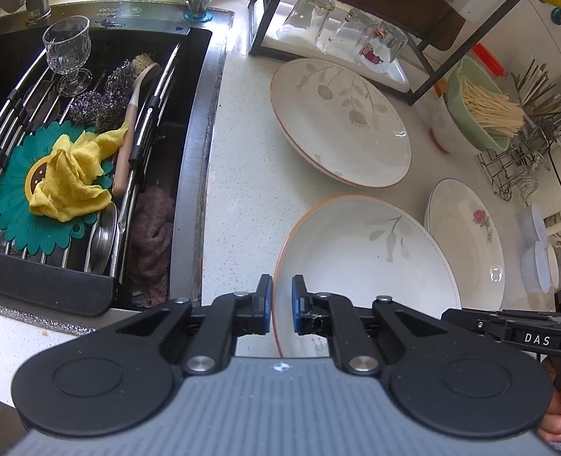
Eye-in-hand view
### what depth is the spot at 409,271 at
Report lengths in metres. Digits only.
0.236

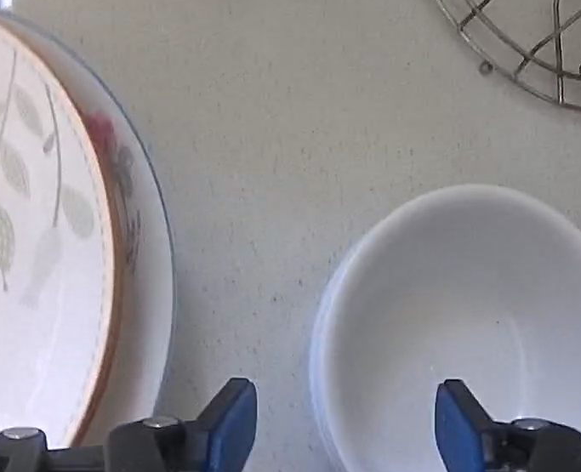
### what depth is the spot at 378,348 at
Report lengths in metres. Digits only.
0.197

